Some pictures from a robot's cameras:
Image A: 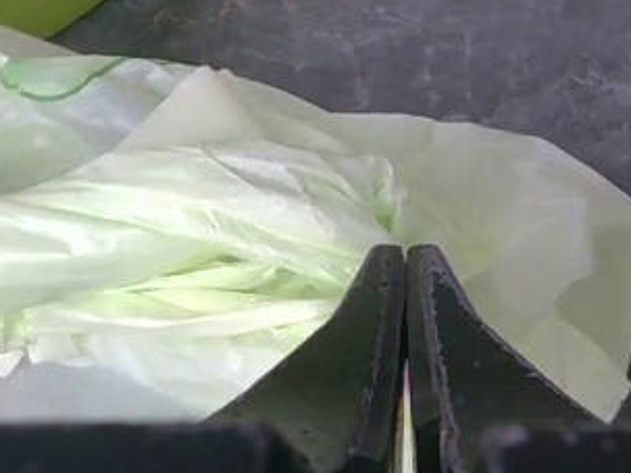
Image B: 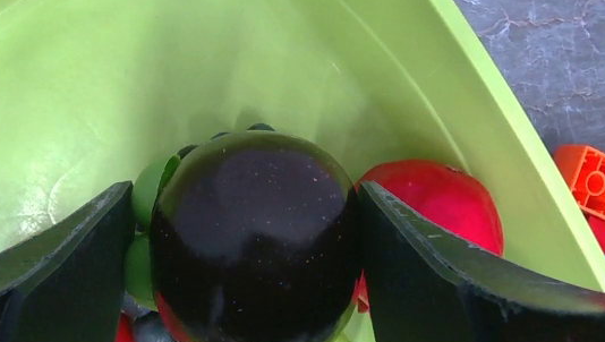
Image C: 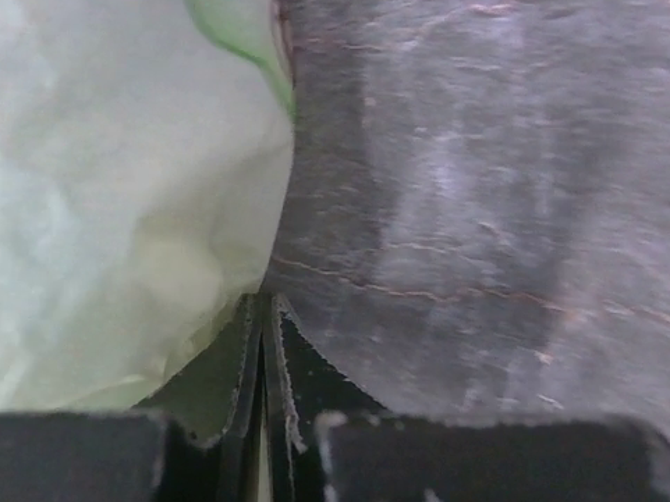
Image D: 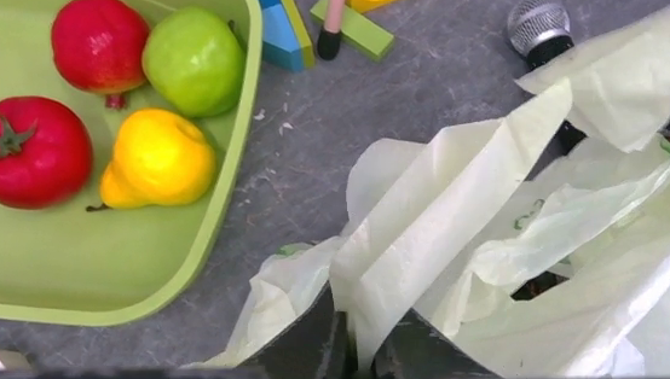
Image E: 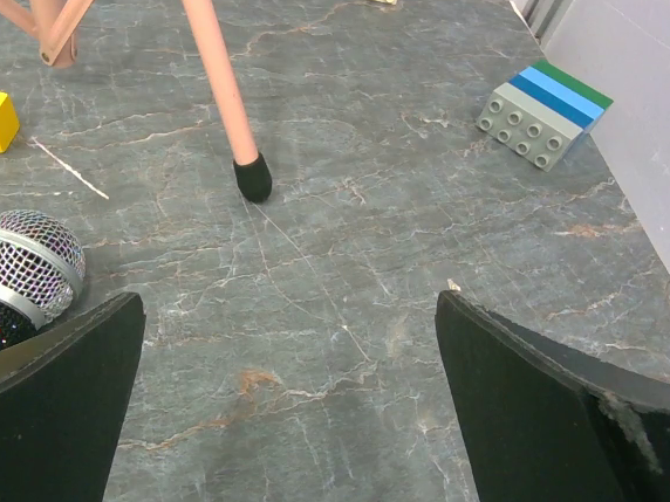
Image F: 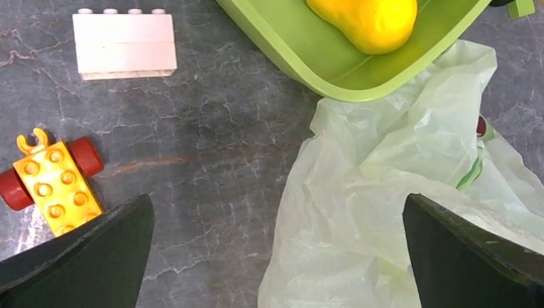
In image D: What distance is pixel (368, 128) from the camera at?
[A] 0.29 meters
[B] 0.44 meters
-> B
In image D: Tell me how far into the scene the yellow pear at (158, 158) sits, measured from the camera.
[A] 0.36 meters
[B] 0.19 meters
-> A
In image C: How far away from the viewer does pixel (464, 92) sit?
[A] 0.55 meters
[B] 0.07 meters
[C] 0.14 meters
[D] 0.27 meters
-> C
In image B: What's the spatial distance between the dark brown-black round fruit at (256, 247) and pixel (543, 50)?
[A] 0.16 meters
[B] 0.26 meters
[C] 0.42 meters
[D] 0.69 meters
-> B
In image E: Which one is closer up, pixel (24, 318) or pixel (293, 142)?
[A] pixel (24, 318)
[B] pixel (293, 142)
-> A
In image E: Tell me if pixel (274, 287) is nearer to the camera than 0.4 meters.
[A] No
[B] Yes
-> B
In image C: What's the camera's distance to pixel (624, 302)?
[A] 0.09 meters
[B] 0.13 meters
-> B
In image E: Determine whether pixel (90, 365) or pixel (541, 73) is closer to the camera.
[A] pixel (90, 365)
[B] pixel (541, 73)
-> A
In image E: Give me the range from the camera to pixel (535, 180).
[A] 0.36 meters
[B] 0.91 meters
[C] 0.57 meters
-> A
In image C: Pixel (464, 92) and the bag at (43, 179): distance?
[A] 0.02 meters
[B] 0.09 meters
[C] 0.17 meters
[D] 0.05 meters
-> B
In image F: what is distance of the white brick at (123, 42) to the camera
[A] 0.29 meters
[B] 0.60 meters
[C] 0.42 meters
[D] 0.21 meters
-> A
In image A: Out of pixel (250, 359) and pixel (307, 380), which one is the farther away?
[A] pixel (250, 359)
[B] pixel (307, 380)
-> A
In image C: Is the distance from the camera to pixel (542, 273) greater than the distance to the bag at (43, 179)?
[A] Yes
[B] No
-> A
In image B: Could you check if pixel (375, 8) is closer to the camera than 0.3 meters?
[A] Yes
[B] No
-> A
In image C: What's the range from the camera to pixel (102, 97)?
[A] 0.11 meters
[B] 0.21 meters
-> A
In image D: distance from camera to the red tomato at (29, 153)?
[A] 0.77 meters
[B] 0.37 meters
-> B
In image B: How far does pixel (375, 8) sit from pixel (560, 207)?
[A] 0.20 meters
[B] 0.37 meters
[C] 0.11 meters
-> C
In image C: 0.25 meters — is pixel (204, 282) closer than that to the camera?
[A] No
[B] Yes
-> B
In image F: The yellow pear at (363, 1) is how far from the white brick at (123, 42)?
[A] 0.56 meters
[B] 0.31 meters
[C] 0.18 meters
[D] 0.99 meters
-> C
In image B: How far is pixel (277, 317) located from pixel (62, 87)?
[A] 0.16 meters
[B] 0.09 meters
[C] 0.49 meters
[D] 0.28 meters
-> A
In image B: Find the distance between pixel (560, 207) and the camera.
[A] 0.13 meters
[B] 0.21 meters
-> B
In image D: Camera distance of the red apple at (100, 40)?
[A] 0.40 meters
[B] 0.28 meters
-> A
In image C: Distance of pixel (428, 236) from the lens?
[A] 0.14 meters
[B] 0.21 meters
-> A
